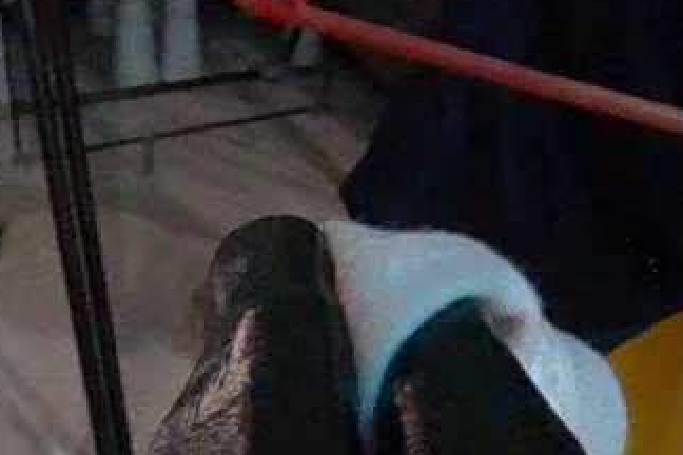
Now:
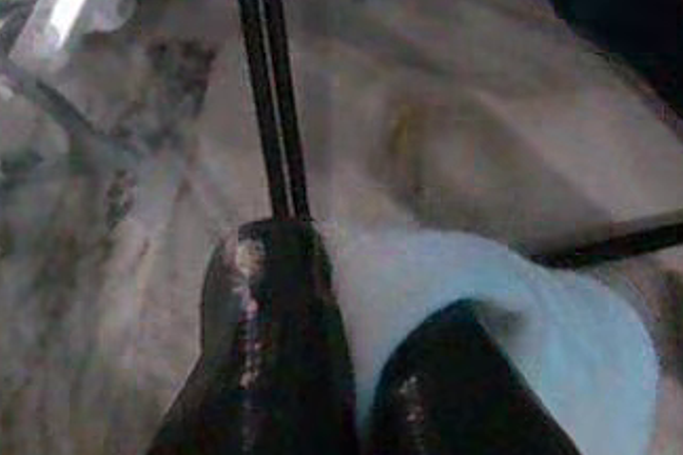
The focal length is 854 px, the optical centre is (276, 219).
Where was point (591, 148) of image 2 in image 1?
hidden
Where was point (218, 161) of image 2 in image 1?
[15, 341]
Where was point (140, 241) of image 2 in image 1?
out of view
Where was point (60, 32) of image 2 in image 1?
out of view
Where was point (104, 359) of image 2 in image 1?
out of view
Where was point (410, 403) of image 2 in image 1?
on the gripper
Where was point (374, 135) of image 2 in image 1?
[174, 307]
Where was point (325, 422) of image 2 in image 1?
on the gripper
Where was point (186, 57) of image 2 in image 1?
out of view
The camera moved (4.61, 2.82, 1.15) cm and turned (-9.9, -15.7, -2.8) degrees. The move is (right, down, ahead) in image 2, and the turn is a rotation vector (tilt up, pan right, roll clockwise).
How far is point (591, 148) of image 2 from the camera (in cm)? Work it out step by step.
In image 1: hidden, so can't triangulate
Depth by eye ≈ 103.3 cm
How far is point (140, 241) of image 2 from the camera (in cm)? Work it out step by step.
In image 1: out of view, so can't triangulate
Depth by eye ≈ 97.0 cm
